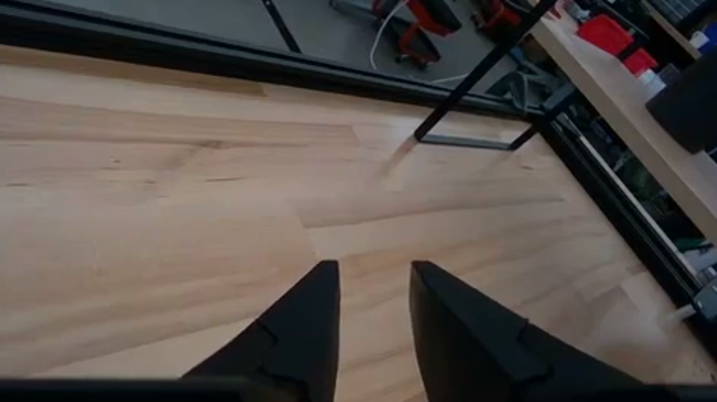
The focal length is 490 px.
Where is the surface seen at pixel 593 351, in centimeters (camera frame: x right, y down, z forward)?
(20.2, 13.0, 43.3)

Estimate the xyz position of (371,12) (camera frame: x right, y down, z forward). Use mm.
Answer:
(71, -1087, 2844)

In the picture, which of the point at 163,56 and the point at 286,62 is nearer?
the point at 163,56

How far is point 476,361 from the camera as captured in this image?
7.0 cm

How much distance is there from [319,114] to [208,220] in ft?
0.539

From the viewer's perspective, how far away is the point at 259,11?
2.194 meters

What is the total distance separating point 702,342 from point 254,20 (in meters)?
1.999

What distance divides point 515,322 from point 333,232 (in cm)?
24.9

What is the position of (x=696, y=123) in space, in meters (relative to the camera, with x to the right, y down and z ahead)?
(0.263, -0.060, 0.395)

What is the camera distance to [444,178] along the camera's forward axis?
46.0 centimetres

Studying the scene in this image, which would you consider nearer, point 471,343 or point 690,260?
point 471,343

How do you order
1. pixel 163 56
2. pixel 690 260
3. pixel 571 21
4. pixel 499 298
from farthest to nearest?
1. pixel 571 21
2. pixel 690 260
3. pixel 499 298
4. pixel 163 56

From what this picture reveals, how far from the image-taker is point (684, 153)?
39.8 centimetres

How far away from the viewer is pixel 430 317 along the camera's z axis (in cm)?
8.8

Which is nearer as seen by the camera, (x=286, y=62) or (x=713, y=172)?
(x=286, y=62)

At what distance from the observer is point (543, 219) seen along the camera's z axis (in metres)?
0.543

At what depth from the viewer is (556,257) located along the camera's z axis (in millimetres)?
505

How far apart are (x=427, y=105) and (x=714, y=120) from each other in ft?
0.824

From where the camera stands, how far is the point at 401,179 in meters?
0.413

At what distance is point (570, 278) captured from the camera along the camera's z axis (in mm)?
492

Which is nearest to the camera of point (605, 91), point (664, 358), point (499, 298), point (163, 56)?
point (163, 56)

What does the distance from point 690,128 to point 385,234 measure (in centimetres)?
26.0

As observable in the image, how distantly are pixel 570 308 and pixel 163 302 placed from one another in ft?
1.219
